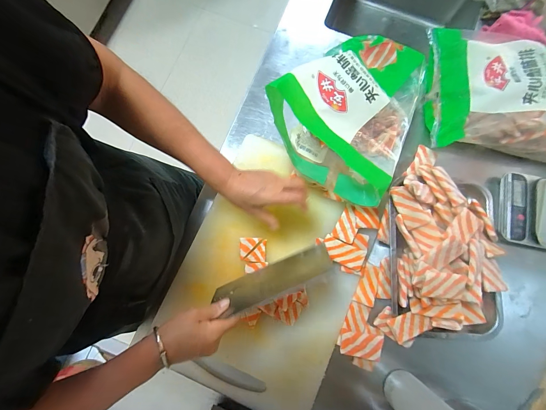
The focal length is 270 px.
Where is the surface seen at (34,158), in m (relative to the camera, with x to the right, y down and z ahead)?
(-0.180, -0.035, 0.201)

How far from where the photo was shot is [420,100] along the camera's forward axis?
1.978ft

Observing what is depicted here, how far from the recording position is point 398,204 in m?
0.503

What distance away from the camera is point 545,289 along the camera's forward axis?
0.555m

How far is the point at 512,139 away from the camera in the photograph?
53.4 cm

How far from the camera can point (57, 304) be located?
0.230 meters

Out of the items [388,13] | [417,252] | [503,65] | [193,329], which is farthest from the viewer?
[388,13]

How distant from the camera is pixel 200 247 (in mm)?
523

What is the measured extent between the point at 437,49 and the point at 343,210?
0.414m

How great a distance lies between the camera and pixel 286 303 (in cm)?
49.3

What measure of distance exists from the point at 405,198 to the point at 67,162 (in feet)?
1.695

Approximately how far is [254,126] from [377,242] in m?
0.359

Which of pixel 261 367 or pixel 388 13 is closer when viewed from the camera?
pixel 261 367

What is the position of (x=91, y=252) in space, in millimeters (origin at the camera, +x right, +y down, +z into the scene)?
(-198, 52, 291)

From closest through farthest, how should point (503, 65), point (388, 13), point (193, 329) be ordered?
1. point (193, 329)
2. point (503, 65)
3. point (388, 13)

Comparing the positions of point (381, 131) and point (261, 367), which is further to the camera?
point (381, 131)

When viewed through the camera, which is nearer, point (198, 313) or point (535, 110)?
point (198, 313)

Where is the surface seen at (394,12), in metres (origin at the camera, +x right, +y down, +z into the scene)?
(0.391, -0.620, 0.856)

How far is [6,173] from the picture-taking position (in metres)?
0.184

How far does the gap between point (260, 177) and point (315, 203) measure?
0.533 feet

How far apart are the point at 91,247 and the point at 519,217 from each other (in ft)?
2.442

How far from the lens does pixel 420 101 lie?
604 mm

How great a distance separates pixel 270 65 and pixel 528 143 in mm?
559
